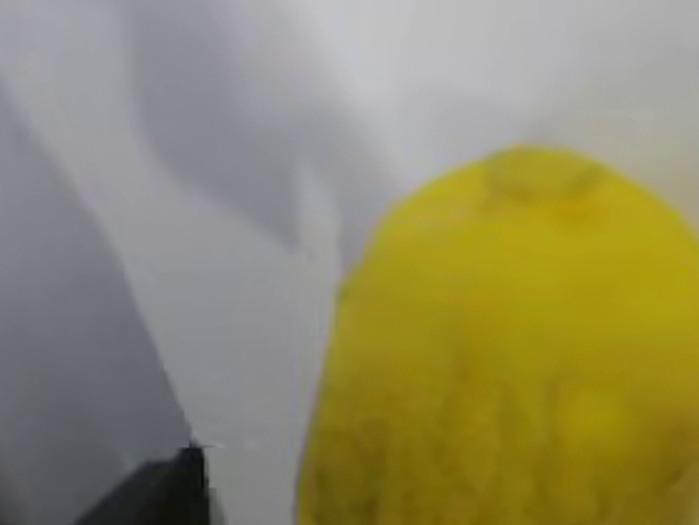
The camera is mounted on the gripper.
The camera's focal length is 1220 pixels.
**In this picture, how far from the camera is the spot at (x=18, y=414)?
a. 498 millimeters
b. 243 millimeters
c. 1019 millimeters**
b

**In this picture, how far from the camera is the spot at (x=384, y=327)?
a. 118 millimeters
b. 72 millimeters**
a

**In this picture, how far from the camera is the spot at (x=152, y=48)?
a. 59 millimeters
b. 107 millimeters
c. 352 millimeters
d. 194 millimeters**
d

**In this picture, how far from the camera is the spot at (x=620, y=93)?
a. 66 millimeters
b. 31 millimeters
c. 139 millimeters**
c

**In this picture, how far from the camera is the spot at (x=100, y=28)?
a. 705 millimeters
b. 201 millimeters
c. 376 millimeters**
b

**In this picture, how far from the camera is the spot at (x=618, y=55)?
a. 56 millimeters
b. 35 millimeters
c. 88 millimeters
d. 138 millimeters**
d

